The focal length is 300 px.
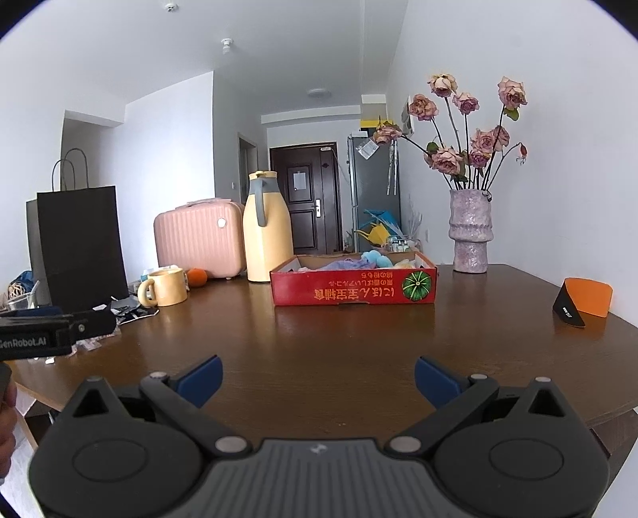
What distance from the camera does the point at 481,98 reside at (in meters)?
0.871

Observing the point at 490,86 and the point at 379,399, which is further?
the point at 490,86

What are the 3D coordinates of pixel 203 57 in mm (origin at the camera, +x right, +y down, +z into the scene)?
(-1191, -2338, 2197)

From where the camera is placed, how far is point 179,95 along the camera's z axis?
263.5 cm

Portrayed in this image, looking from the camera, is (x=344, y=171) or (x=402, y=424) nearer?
(x=402, y=424)

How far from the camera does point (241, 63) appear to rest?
2499 millimetres

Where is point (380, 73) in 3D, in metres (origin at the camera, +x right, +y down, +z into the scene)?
(0.709, -2.494, 2.789)

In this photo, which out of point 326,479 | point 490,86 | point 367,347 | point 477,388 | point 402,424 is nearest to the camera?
point 326,479

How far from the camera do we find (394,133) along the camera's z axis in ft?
2.163

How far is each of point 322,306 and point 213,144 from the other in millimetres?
2944

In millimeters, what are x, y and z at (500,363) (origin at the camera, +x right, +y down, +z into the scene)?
(224, 97, 312)

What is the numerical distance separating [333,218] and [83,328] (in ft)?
16.423

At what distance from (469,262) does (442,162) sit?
1.019ft

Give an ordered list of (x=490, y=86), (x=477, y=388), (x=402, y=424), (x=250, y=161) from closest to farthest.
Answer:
(x=477, y=388), (x=402, y=424), (x=490, y=86), (x=250, y=161)

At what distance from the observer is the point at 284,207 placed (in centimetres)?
81.9

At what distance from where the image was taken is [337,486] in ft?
0.156

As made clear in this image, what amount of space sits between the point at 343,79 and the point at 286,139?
6.000 ft

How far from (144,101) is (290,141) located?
2.654 m

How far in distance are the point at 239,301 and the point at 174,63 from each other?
309.1 cm

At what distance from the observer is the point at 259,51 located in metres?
2.289

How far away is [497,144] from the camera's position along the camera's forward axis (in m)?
0.620

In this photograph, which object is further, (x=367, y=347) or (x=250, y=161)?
(x=250, y=161)

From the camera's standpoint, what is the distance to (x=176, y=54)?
1993mm
